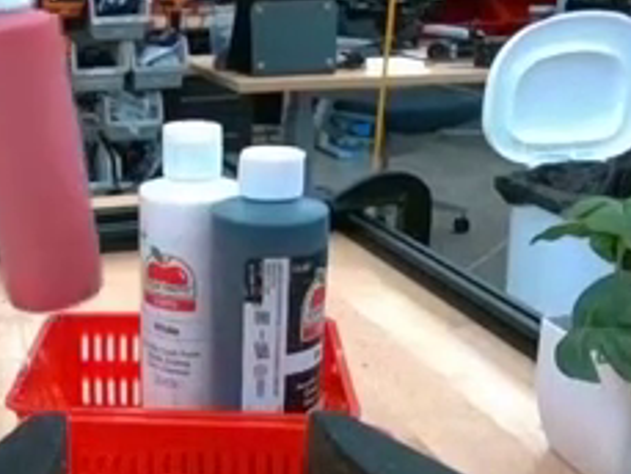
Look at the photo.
Tell me if the spot at x=64, y=249 is farther away than the spot at x=456, y=235. Nope.
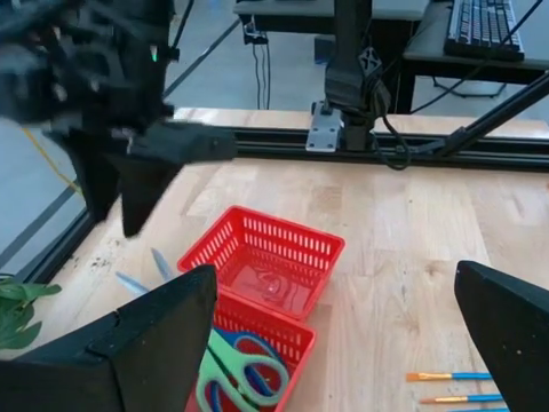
Tell me if the spot at x=286, y=90 is farther away than the spot at x=326, y=211. Yep.
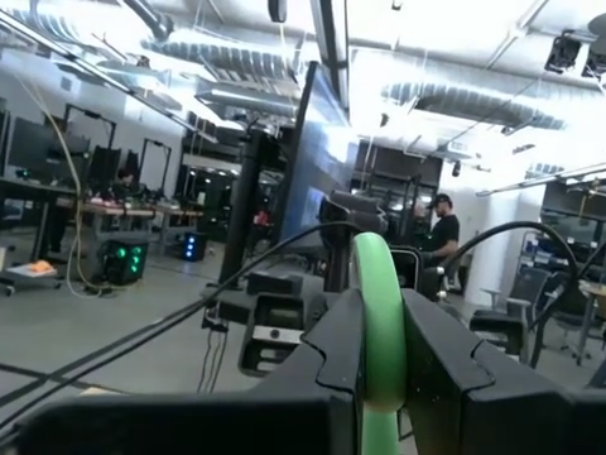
Tell me if the spot at x=245, y=238 is farther away than the spot at x=44, y=298. Nope.
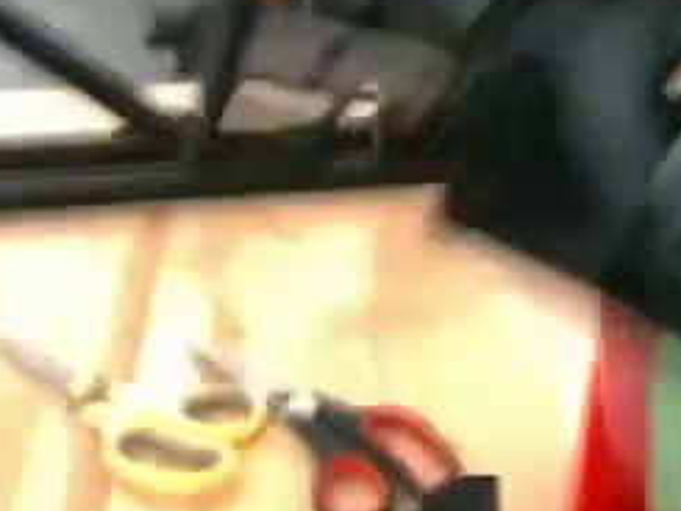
Tell me if the spot at x=371, y=495 is farther away than the spot at x=390, y=176. Nope.
